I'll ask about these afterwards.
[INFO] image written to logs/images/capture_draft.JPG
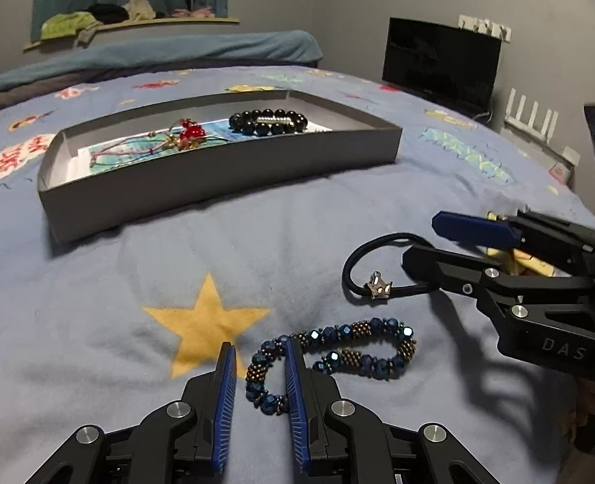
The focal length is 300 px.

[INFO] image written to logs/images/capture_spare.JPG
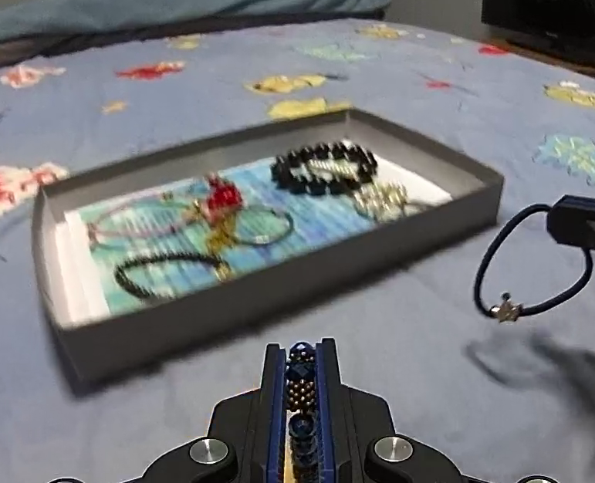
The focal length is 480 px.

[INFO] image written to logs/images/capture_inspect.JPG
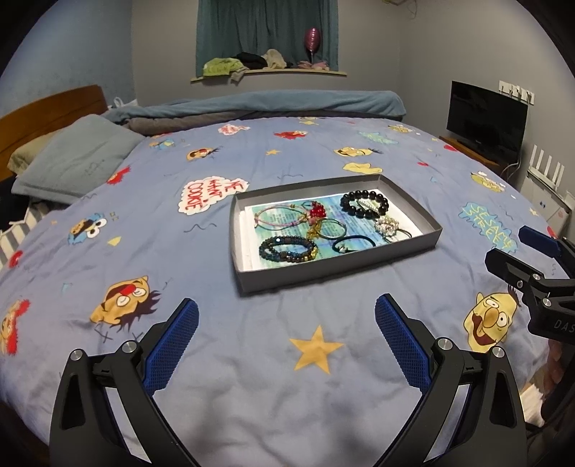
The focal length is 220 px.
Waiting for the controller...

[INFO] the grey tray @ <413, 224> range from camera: 33.2 cm
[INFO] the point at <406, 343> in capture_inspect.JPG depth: 7.3 cm
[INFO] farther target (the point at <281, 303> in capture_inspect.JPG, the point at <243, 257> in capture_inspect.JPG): The point at <243, 257> in capture_inspect.JPG
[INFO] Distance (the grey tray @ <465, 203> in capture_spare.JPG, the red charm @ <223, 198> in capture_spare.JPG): 17.4 cm
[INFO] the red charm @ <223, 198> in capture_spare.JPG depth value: 35.3 cm
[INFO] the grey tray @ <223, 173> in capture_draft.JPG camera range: 18.0 cm
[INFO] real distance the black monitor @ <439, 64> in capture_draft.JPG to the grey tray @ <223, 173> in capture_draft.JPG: 167.0 cm
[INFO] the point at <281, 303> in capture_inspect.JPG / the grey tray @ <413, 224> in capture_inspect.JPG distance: 25.7 cm
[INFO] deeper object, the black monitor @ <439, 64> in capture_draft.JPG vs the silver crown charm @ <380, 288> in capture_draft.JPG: The black monitor
